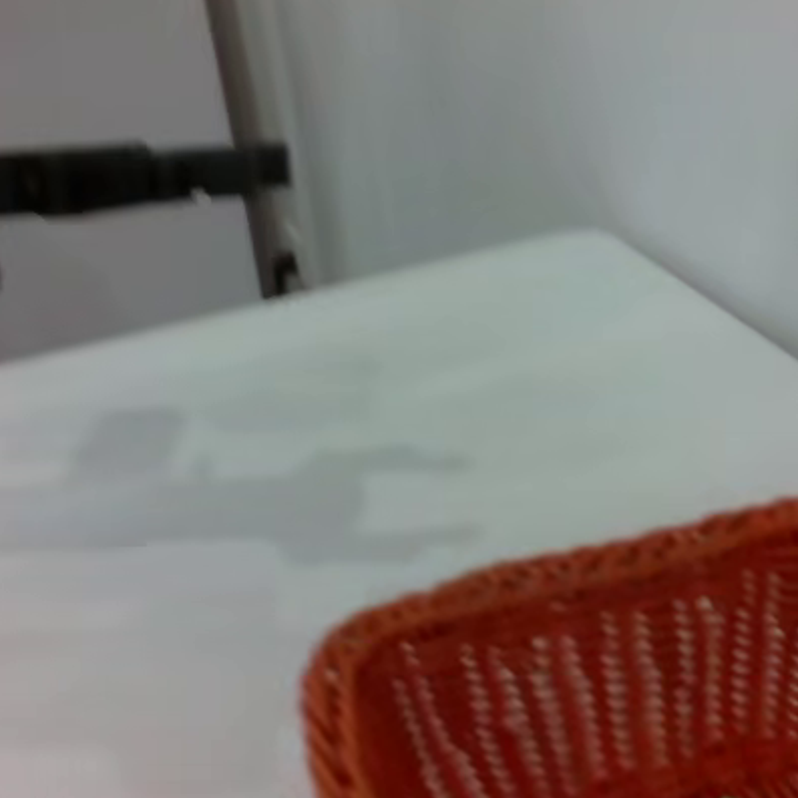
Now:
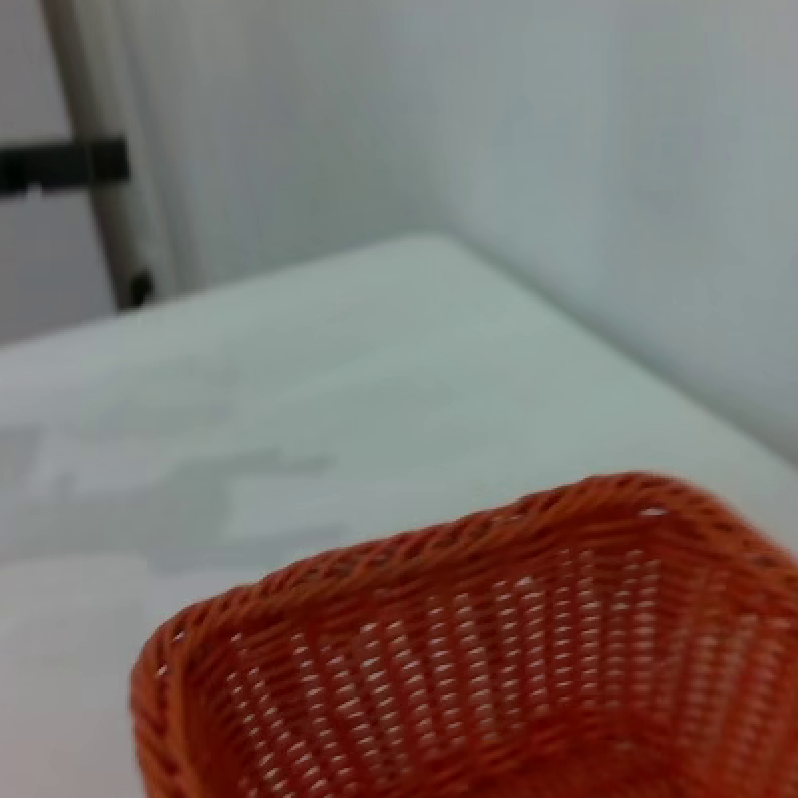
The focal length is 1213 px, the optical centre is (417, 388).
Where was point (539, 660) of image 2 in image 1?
[716, 685]
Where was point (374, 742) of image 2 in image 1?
[541, 760]
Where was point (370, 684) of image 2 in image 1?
[539, 700]
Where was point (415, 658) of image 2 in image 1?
[586, 676]
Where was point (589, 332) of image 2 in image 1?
[758, 336]
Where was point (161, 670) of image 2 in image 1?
[332, 675]
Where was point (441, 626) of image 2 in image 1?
[615, 645]
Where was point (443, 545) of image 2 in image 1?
[623, 562]
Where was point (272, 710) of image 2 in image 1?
[437, 721]
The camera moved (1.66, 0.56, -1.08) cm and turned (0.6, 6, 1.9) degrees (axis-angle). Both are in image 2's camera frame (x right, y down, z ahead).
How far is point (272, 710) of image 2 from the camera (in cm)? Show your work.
Same point in image 1: (437, 721)
Lens distortion: small
Corrected for the turn = (437, 721) rotated by (-0.6, -6, -1.9) degrees = (321, 737)
Shift in x = 321 − 272 = 49 px
Pixels from centre = 321 − 417 = -96 px
Depth = (focal length × move right − pixels from centre × move ahead) ÷ shift = (1213 × 1.66 − (-96) × (-1.08)) ÷ 49 = (2013.58 − 103.68) ÷ 49 = 1909.9 ÷ 49 = 39.0 cm
